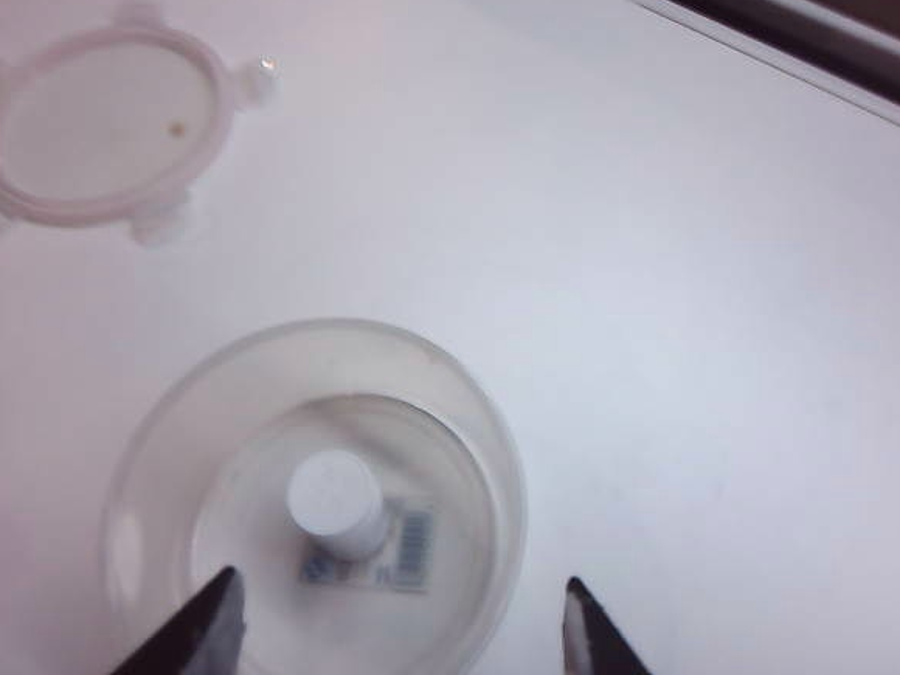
- Which way, and how far, should the hand shift sideways to be centered on the bottle (cm)? Use signs: + is right.
= -4.1
- What advance is still needed to bring the fingertips level with the bottle (cm)?
= 12.5
